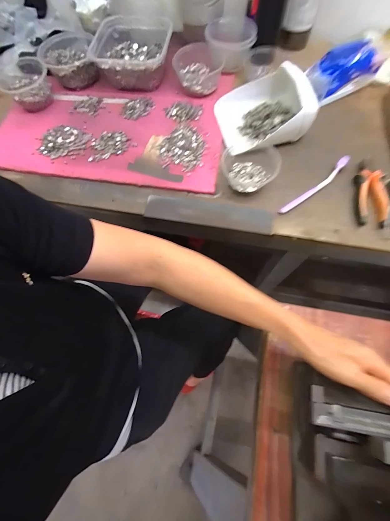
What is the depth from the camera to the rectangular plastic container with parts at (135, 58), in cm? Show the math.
Edges: (87, 53), (167, 53)
True size across the view ≈ 19.9 cm
Apparent size = 167 − 87 = 80 px
Focal length ≈ 240 px
Depth = focal length × true size / apparent size = 240 × 19.9 / 80 = 59.7 cm
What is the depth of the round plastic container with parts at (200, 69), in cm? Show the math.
Edges: (198, 42), (198, 97)
True size across the view ≈ 12.9 cm
Apparent size = 97 − 42 = 55 px
Depth = focal length × true size / apparent size = 240 × 12.9 / 55 = 56.3 cm
